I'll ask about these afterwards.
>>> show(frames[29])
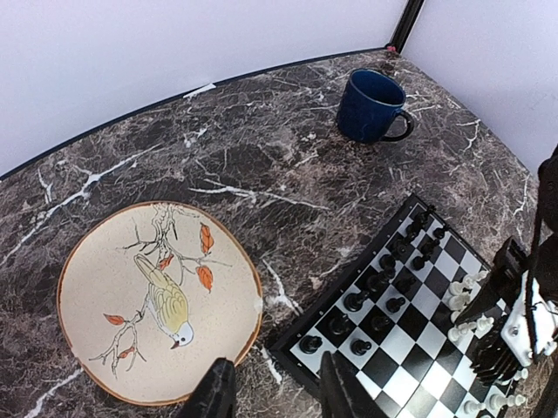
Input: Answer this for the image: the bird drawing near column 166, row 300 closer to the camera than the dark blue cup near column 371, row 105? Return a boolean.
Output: True
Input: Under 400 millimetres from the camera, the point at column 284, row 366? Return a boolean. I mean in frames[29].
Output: True
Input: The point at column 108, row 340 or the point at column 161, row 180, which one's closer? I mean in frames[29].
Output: The point at column 108, row 340.
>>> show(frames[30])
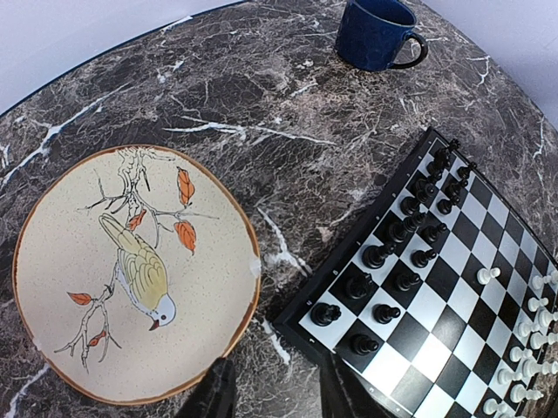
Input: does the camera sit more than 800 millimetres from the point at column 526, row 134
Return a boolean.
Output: False
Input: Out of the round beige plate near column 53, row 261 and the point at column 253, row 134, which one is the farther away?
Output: The point at column 253, row 134.
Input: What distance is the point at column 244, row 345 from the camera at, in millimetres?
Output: 209 millimetres.
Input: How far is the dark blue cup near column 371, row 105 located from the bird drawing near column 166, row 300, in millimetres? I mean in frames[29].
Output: 345 millimetres.
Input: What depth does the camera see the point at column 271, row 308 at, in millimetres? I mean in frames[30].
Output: 223 millimetres.
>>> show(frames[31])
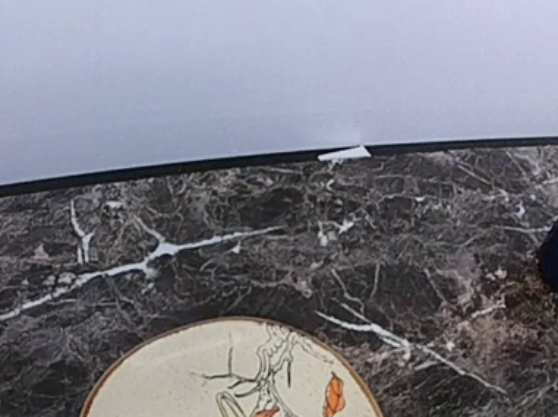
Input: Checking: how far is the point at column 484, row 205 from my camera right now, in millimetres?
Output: 513 millimetres.
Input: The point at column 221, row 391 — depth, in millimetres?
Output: 320 millimetres.
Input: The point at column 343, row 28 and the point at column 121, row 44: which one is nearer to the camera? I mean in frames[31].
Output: The point at column 121, row 44.
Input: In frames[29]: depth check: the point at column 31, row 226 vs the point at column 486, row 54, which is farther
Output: The point at column 486, row 54.
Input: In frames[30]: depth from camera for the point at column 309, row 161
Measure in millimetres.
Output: 281 millimetres.
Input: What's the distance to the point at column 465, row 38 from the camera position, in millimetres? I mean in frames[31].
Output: 493 millimetres.
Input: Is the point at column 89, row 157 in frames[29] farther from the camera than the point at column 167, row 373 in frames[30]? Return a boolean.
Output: True
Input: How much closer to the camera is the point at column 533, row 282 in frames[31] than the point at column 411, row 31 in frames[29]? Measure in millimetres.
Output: 223 millimetres.
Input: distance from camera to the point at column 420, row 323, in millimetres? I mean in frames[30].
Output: 214 millimetres.
